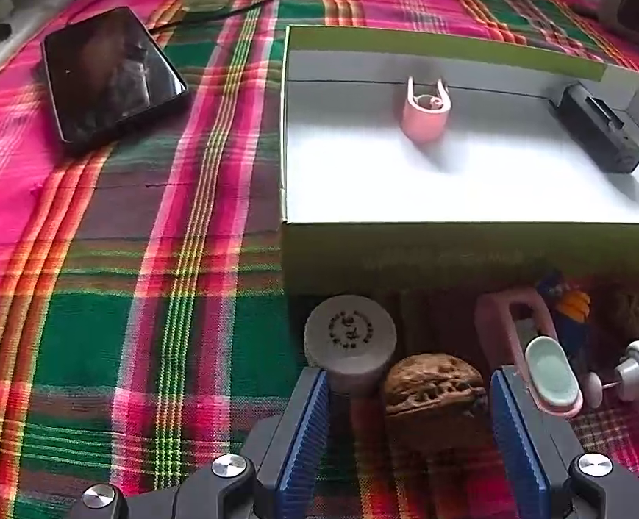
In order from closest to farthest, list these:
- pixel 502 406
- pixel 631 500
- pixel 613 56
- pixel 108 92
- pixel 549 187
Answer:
pixel 631 500 → pixel 502 406 → pixel 549 187 → pixel 108 92 → pixel 613 56

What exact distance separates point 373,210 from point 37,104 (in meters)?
0.23

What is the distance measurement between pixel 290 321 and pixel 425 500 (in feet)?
0.24

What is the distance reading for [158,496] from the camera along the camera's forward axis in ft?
0.25

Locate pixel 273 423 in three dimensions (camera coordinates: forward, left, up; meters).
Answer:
(0.095, 0.011, -0.036)

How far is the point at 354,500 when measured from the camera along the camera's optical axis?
116 mm

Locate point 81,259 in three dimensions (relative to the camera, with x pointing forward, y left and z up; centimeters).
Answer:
(16.5, 9.7, 0.0)

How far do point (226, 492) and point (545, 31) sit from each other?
0.42m

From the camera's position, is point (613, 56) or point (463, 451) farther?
point (613, 56)

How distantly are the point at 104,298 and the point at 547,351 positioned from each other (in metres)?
0.15

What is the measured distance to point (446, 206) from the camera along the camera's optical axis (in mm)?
186

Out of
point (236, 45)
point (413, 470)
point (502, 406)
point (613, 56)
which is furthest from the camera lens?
point (613, 56)

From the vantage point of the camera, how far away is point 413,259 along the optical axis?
145 mm

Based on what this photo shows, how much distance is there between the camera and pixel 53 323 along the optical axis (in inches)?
5.81

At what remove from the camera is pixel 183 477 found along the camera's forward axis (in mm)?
118

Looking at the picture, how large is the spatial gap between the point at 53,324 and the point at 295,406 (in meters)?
0.11

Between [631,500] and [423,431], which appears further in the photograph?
[423,431]

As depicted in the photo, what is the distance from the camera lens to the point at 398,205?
18.5 centimetres

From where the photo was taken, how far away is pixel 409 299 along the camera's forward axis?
0.517 feet

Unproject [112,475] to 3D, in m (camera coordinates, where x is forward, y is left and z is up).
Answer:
(0.117, 0.066, -0.064)

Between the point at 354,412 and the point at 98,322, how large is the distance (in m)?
0.09

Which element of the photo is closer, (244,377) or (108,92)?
(244,377)

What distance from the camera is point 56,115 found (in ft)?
0.69
